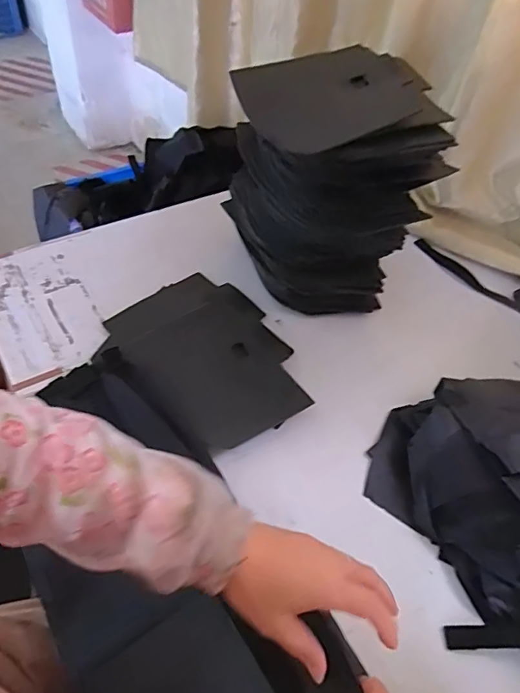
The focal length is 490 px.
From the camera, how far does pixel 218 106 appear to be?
5.178 feet

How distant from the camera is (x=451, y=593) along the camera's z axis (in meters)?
0.514

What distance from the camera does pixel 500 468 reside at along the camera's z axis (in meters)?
0.546

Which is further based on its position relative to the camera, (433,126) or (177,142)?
(177,142)

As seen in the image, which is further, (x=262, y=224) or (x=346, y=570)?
(x=262, y=224)

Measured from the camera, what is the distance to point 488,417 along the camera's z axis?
579 mm

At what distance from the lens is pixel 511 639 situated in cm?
48.1

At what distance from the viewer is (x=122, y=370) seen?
64.4 cm

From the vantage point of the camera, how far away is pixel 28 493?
1.077 feet

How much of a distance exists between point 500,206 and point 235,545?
0.798m

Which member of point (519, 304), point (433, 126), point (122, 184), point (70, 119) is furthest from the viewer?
point (70, 119)

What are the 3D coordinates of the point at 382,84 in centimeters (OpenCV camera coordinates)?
(14.5, -31.1, 58.6)

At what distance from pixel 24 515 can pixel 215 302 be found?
44.9 centimetres

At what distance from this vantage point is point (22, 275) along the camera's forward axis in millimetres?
761

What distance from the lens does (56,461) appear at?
0.331 m

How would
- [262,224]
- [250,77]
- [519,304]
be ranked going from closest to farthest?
[250,77] < [262,224] < [519,304]

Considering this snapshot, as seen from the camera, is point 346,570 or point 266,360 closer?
point 346,570

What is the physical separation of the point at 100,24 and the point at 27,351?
66.79 inches

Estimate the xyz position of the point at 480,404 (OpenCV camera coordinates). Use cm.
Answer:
(26.7, 7.0, 59.9)

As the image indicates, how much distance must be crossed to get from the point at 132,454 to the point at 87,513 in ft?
0.160

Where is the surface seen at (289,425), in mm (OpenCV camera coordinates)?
(37, 101, 630)

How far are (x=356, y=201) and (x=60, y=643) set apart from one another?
58.0 centimetres

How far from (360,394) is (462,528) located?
8.12 inches
